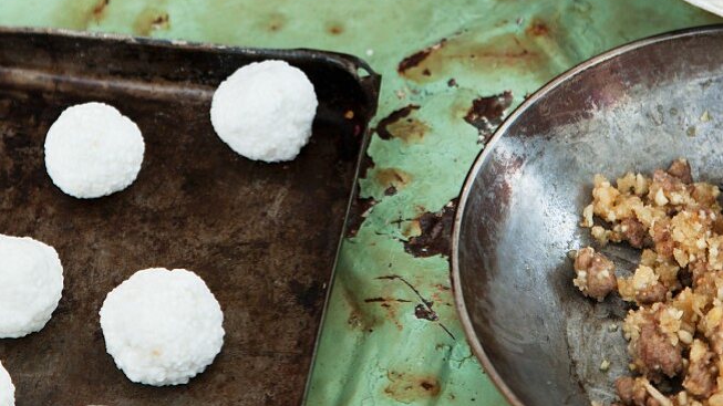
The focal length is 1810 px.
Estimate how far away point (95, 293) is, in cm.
66.7
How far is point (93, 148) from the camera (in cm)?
67.5
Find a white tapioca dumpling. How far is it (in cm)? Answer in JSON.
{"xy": [93, 151], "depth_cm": 67.4}
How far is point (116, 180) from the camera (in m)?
0.685
